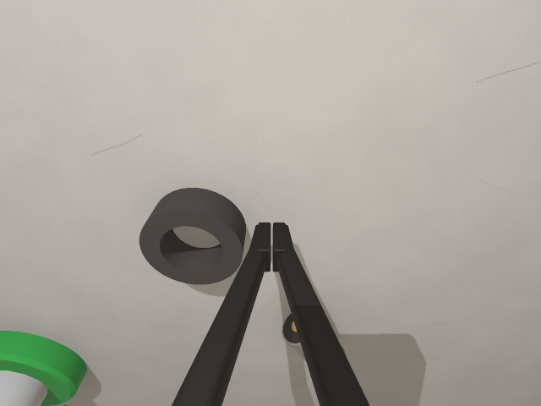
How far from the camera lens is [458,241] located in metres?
0.160

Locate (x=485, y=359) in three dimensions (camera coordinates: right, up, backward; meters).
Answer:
(0.178, -0.130, -0.232)

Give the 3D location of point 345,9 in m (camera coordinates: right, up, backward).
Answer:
(0.027, 0.069, -0.100)

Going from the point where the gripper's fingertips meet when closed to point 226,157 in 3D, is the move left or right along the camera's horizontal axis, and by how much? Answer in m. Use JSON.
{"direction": "left", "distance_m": 0.022}

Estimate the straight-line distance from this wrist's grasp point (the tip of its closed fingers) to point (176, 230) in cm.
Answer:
5.8

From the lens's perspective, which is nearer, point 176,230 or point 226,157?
point 226,157

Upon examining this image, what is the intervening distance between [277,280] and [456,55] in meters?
0.146

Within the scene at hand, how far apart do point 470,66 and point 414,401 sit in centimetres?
31.0

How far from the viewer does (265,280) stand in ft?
0.597

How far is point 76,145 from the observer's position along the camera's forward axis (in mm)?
131

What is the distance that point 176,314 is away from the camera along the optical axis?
20.5 cm

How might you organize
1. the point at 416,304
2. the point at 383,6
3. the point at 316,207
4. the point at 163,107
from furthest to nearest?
the point at 416,304
the point at 316,207
the point at 163,107
the point at 383,6

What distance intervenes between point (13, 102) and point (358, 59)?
14.6 centimetres

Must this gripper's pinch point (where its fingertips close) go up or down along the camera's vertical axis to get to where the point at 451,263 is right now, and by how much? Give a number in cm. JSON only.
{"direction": "down", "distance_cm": 2.2}

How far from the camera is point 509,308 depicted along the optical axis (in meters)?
0.193

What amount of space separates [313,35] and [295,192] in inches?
2.72

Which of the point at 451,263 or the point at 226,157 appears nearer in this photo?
the point at 226,157

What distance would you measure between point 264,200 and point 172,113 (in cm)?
6.0

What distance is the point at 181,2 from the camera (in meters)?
0.100

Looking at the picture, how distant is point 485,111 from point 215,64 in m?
0.115

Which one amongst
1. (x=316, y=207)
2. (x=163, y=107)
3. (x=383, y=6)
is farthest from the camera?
(x=316, y=207)

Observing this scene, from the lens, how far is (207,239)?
0.535 feet

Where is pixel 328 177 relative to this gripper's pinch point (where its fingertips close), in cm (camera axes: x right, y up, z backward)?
(2.8, 2.7, 0.0)

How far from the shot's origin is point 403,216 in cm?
15.1

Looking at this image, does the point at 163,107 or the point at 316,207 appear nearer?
the point at 163,107

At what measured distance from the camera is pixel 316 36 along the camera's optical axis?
0.344 ft

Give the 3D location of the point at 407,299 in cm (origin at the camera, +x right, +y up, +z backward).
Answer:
(9.3, -6.6, -19.0)
